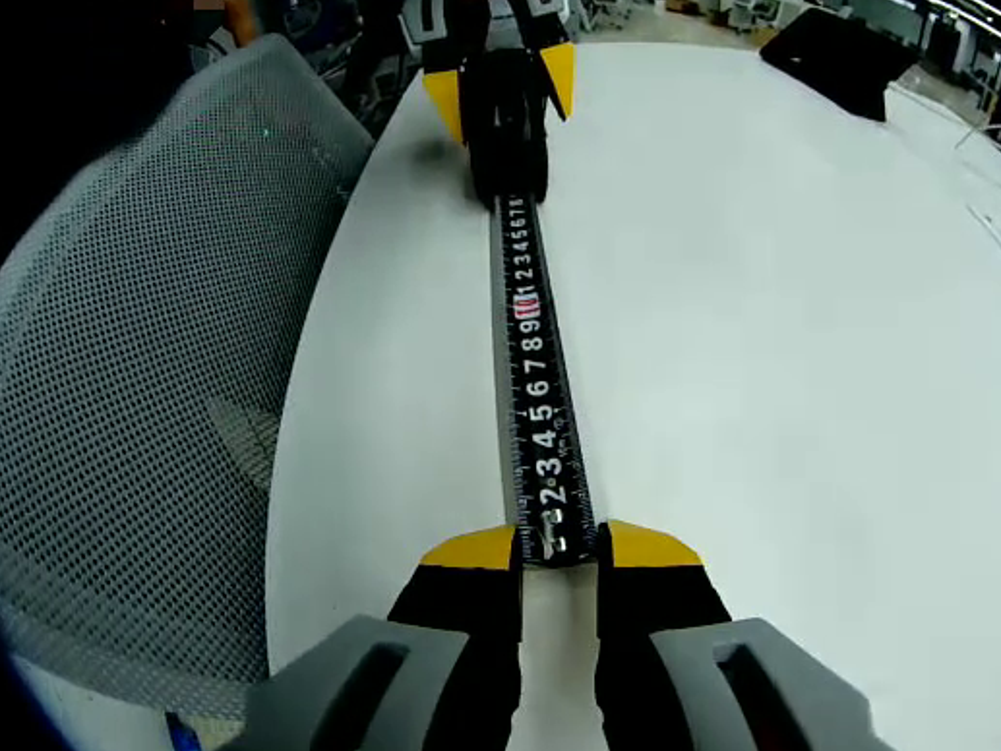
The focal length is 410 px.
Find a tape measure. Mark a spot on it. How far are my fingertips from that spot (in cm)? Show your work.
Where the fingertips would meet: at (573, 510), depth: about 12.5 cm
Tape measure: at (546, 461), depth: about 13.1 cm
Forward = object depth - fingertip depth = 13.1 - 12.5 = 0.6 cm
Right of the fingertips: about -0.9 cm
Down from the fingertips: about -1.6 cm
Distance = sqrt(forward^2 + right^2 + down^2) = sqrt(0.6^2 + (-0.9)^2 + (-1.6)^2) = 1.9 cm
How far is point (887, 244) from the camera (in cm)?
19.6
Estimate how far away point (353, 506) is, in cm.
12.9
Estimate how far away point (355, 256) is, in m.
0.21
